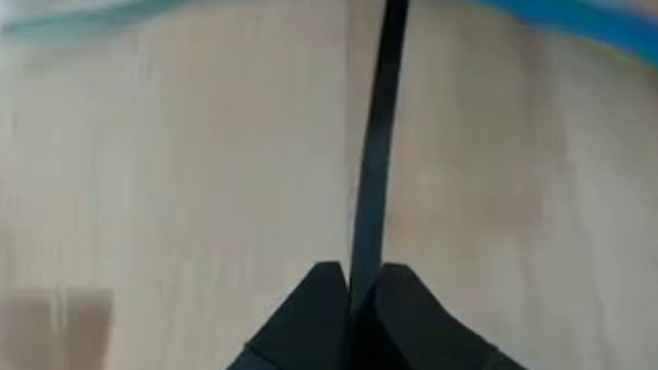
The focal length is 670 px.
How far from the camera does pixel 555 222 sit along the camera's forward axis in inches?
5.76

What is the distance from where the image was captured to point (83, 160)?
162 mm

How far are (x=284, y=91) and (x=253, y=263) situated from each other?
0.149 ft

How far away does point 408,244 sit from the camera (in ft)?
0.482

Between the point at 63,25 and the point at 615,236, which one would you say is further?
the point at 63,25

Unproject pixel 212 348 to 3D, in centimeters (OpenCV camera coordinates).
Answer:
(-2.5, 3.4, 13.9)

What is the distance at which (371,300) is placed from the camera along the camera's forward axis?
9.1cm

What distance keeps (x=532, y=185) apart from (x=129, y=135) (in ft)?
0.316

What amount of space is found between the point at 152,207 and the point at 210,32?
0.052 metres

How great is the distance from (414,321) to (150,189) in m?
0.093

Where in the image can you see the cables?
(615, 13)

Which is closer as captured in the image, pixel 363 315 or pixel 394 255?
pixel 363 315

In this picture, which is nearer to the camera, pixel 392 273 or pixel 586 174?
pixel 392 273

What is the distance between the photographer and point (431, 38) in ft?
0.555

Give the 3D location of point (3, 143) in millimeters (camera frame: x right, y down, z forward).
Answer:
(-83, -11, 166)

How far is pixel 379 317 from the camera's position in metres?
0.085

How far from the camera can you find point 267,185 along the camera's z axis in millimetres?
156

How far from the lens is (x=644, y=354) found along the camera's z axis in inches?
5.27
